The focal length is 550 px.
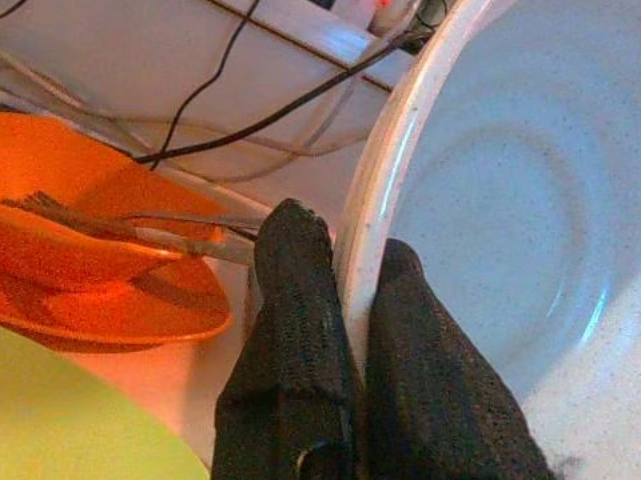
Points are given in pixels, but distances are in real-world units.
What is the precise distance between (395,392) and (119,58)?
0.50m

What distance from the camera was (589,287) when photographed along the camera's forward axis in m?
0.16

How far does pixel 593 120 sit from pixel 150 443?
195mm

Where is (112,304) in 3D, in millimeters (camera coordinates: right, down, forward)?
(-124, 39, 315)

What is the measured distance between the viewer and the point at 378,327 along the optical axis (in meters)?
0.07

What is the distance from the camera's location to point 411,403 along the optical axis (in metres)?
0.06

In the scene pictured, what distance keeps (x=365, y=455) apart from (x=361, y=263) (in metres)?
0.03

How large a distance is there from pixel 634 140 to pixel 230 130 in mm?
409

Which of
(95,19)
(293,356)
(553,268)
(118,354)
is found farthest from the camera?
(95,19)

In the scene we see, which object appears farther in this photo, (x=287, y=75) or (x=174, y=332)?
(x=287, y=75)

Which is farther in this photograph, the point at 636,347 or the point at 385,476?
the point at 636,347

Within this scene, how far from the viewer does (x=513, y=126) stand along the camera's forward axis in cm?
13.3

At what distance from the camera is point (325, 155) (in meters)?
0.54

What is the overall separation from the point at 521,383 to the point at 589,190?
0.06 meters

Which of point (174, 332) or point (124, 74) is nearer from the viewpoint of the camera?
point (174, 332)

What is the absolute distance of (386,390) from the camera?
67 millimetres

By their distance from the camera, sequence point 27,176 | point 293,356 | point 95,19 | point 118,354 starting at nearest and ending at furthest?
1. point 293,356
2. point 118,354
3. point 27,176
4. point 95,19

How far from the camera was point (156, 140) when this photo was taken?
1.654 ft

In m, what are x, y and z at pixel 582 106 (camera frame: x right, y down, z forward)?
(0.066, -0.034, 0.137)

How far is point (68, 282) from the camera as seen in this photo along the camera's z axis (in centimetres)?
28.9

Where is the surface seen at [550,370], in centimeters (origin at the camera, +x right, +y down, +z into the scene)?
(6.5, 3.7, 15.6)

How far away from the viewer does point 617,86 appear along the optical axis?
13.6cm

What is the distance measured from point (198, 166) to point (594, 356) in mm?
436
